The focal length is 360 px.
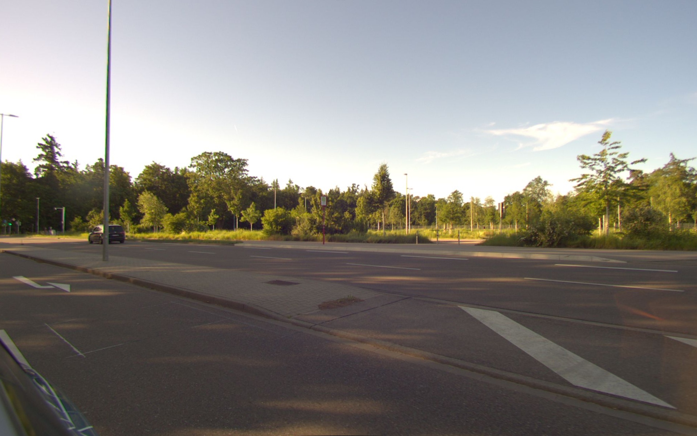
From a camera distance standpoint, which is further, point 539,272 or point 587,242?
point 587,242

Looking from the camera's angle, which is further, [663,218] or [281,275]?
[663,218]

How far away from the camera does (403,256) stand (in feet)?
51.6

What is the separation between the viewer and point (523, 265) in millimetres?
12170

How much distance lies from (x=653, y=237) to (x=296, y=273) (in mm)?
18900

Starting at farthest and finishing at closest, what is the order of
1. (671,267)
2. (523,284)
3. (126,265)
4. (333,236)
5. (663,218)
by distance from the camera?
(333,236)
(663,218)
(126,265)
(671,267)
(523,284)

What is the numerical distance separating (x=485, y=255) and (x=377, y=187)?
573 inches

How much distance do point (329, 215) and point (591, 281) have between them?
86.5 ft

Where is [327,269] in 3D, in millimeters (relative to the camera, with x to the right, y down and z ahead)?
(-495, 1661, 11797)

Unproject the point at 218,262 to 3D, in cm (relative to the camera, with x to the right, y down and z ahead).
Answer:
(-504, 180, 1468)

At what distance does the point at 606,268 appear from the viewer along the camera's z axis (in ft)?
35.7

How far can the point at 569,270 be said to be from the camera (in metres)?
10.7

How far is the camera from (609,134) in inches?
782

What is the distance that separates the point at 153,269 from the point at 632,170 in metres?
23.6

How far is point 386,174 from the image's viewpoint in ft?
96.3

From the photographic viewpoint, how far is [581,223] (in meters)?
21.4

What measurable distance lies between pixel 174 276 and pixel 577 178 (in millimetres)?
21927

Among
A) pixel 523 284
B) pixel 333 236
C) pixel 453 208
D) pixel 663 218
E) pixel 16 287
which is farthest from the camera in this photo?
pixel 453 208

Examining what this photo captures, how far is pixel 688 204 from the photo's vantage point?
42562 mm

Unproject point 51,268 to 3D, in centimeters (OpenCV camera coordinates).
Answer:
(-1131, 196, 1407)

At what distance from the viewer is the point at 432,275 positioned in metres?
9.96

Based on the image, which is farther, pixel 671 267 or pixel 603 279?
pixel 671 267

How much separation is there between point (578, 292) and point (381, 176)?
22455 millimetres
